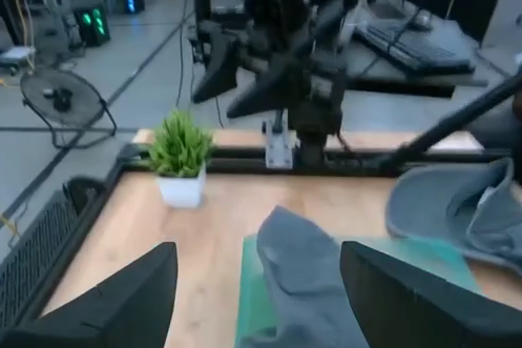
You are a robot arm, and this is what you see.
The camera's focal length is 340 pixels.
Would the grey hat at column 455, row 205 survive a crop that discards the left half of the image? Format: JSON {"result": "yes"}
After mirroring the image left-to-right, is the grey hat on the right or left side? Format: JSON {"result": "left"}
